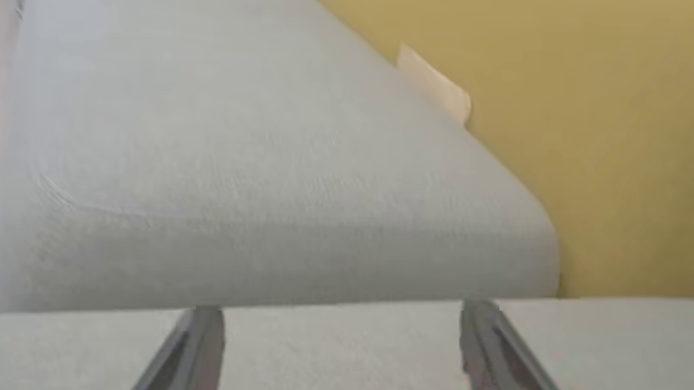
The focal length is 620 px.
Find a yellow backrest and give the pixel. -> (617,65)
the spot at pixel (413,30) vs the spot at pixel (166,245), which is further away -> spot at pixel (413,30)
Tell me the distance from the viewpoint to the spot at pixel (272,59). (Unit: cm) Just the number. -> 79.7
